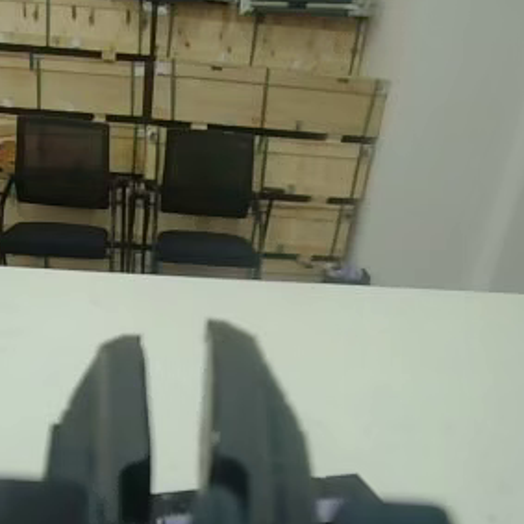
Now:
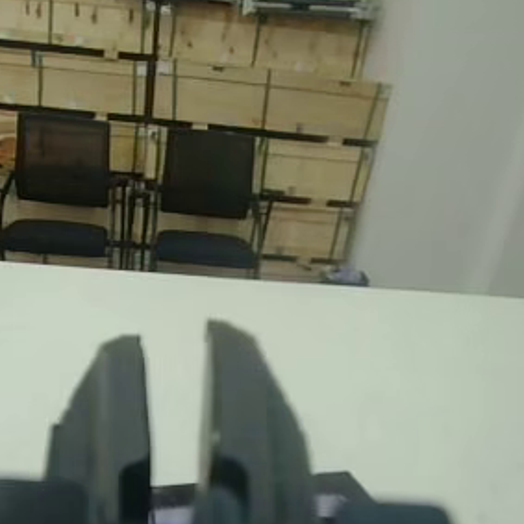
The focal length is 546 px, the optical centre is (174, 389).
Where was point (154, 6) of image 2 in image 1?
[151, 7]
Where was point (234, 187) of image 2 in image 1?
[234, 186]
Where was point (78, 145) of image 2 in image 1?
[77, 147]
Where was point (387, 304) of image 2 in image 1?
[390, 302]
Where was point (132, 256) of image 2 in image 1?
[133, 257]
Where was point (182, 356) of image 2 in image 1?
[186, 358]
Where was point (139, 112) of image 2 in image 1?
[138, 112]
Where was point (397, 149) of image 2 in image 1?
[396, 145]
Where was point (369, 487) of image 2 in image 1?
[376, 488]
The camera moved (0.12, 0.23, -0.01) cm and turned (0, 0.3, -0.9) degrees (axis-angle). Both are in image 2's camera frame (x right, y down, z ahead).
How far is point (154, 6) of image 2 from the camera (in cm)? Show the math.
Match in image 1: (151, 7)
Lens distortion: small
Without the rotation = (151, 7) rotated by (0, -0.3, 0.9) degrees = (154, 7)
Shift in y = 7 − 6 = 1 px, too small to triangulate
Depth by eye ≈ 231.0 cm
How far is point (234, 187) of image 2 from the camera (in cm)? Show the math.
Match in image 1: (234, 186)
Lens distortion: small
Without the rotation = (234, 186) rotated by (0, -0.3, 0.9) degrees = (234, 187)
Shift in x = 234 − 234 = 0 px, too small to triangulate
Depth by eye ≈ 237.9 cm
